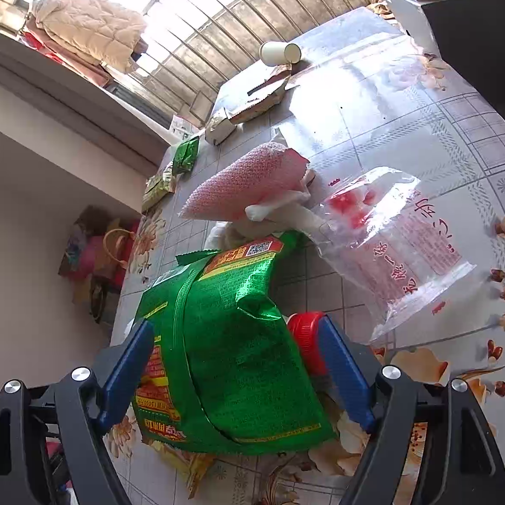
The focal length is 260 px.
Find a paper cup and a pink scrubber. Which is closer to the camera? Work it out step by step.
Paper cup: pixel (275, 54), depth ~ 46.1 cm
Pink scrubber: pixel (270, 169), depth ~ 18.0 cm
Compare the depths: 18.0 < 46.1
Closer: pink scrubber
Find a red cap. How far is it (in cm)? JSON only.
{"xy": [301, 325], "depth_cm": 14.2}
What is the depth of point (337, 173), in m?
0.221
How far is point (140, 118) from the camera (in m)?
1.005
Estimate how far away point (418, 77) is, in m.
0.183
